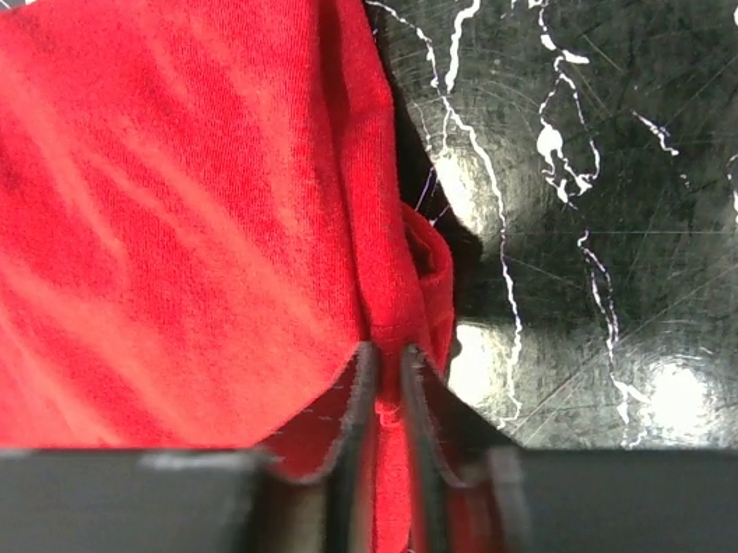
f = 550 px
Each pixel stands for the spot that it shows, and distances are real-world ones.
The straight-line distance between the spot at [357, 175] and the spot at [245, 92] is 34 millimeters.
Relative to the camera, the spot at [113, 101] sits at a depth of 152 millimeters.
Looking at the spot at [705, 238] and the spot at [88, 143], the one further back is the spot at [88, 143].
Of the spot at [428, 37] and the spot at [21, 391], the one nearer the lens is the spot at [428, 37].
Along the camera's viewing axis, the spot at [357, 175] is 139 millimeters out.
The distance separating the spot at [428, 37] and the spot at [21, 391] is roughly 215 millimeters.
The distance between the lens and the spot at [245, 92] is 138 millimeters.
